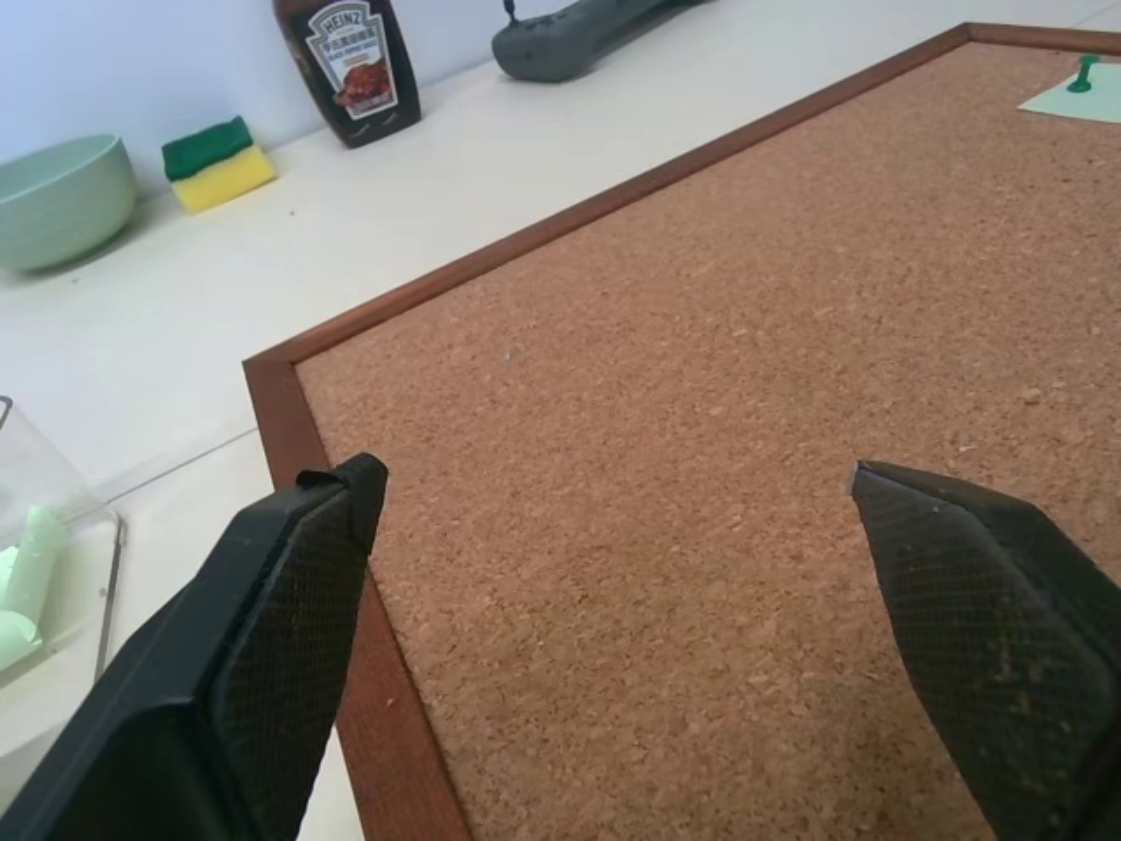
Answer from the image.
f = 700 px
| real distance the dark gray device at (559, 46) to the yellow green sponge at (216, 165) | 25 cm |
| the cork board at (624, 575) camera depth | 15 cm |
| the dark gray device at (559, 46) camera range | 48 cm |
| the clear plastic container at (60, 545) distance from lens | 24 cm |
